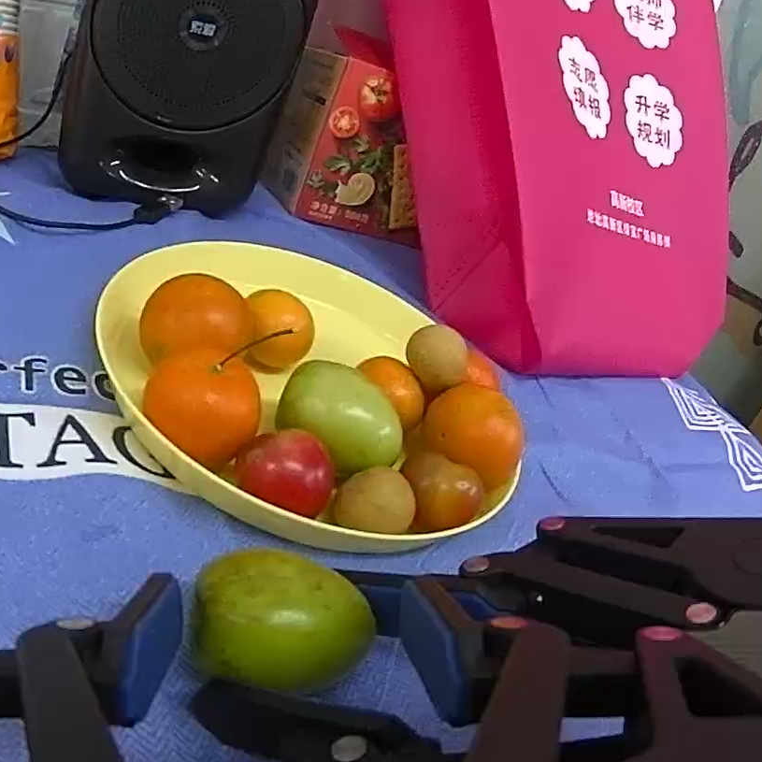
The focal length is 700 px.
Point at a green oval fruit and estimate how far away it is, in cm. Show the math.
Location: (331, 401)
Edge pixels: (289, 377), (396, 459)
Span in pixels = sqrt((396 - 289)^2 + (459 - 377)^2) = 135 px
True span: about 4.7 cm
Depth = focal length * true span / span in pixels = 700 * 4.7 / 135 = 24.4 cm
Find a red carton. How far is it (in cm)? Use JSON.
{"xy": [337, 161], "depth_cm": 42.1}
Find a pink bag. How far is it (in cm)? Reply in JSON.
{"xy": [549, 0], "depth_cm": 36.5}
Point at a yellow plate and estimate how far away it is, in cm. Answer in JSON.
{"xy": [362, 321], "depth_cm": 35.0}
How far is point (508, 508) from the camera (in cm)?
27.6
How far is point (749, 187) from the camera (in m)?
0.737
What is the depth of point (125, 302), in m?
0.270
